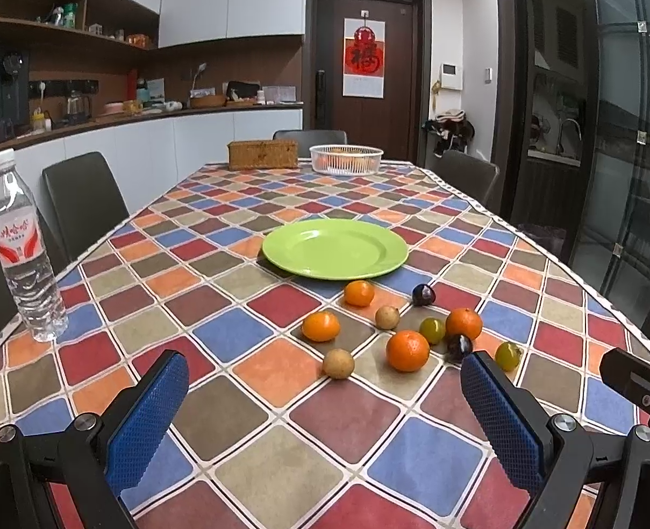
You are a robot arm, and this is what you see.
**Question:** How far off is the point at [266, 273] from whoever took this picture? Answer in a sentence.
**Answer:** The point at [266, 273] has a depth from the camera of 45.5cm.

**Question:** How far off is the point at [431, 411] from whoever took this picture? Answer in a sentence.
**Answer:** The point at [431, 411] has a depth from the camera of 24.5cm.

**Question:** How far off is the point at [169, 408] from whoever took this picture? Answer in a sentence.
**Answer:** The point at [169, 408] has a depth from the camera of 9.2cm.

**Question:** How far off is the point at [399, 75] from whoever took this picture? Answer in a sentence.
**Answer:** The point at [399, 75] has a depth from the camera of 233.7cm.

**Question:** How far off is the point at [555, 173] from whoever took this picture? Answer in a sentence.
**Answer:** The point at [555, 173] has a depth from the camera of 195.4cm.

**Question:** How far off is the point at [64, 340] from whoever took this picture? Answer in a sentence.
**Answer:** The point at [64, 340] has a depth from the camera of 29.1cm.

